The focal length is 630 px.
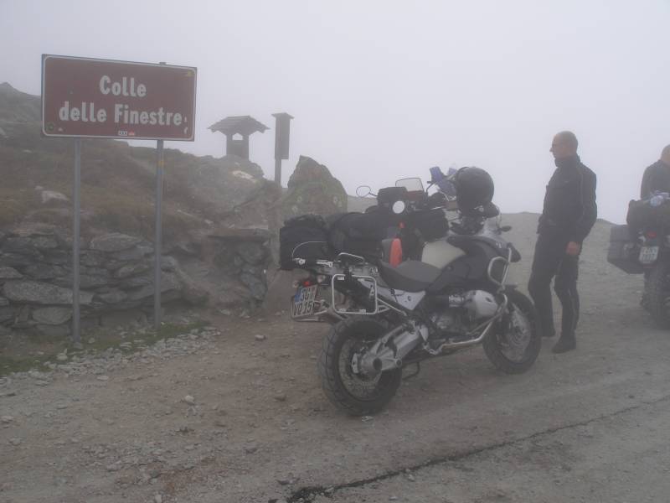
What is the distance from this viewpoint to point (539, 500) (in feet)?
11.2

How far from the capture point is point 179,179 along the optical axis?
9.16 metres

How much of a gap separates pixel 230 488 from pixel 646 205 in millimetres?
5723

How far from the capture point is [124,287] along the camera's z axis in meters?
6.49

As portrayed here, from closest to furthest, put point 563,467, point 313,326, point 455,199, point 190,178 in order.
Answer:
point 563,467 < point 455,199 < point 313,326 < point 190,178

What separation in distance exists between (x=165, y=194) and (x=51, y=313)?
2935mm

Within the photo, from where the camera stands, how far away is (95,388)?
512cm

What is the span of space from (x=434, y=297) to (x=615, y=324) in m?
3.32

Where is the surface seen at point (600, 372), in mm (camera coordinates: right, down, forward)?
(2370, 1082, 5605)

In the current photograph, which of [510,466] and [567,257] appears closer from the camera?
[510,466]

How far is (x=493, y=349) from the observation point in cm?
546

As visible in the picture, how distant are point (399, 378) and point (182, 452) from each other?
1.65m

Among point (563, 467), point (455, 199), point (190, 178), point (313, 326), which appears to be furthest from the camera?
point (190, 178)

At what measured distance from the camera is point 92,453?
3.94 metres

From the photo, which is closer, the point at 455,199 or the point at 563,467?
the point at 563,467

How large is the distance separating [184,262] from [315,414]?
3.41 m

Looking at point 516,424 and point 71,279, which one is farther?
point 71,279

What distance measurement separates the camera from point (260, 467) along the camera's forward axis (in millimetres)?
3783

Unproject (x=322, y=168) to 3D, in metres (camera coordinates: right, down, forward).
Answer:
(-0.18, -1.25, 9.41)

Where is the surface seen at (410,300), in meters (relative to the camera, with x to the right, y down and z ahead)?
(0.58, 0.38, 4.83)

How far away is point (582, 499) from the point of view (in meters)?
3.43

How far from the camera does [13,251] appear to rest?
5.90m

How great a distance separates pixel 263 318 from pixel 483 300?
2914 mm
